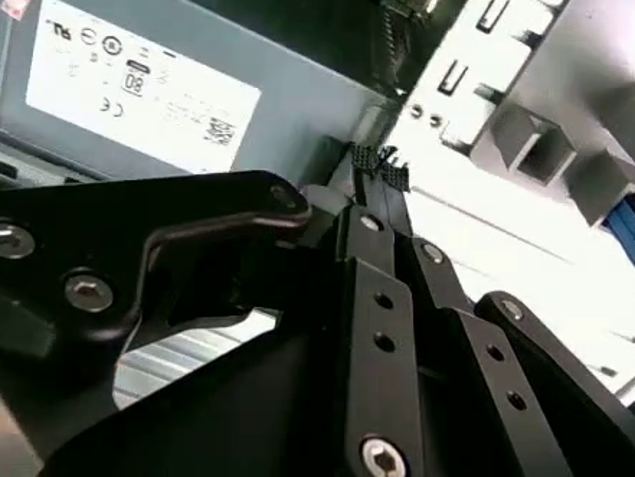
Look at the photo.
The surface at x=611, y=229 is how far from the camera?
A. 7 inches B. 13 inches
Answer: B. 13 inches
distance from camera to the surface at x=455, y=309? No need to be exact.
Answer: 4 inches
Which is at less depth: the surface at x=517, y=180 or the surface at x=244, y=74?
A. the surface at x=244, y=74 B. the surface at x=517, y=180
Answer: A. the surface at x=244, y=74
depth from camera for the surface at x=177, y=160
A. 12 inches B. 9 inches
Answer: B. 9 inches
How far do you reckon the surface at x=177, y=160 is from the surface at x=611, y=229?
A. 6 inches B. 30 inches C. 10 inches D. 18 inches
Answer: C. 10 inches
Where along the depth axis is the surface at x=313, y=55, counting from the camera?
A. 8 inches B. 2 inches C. 4 inches
Answer: A. 8 inches
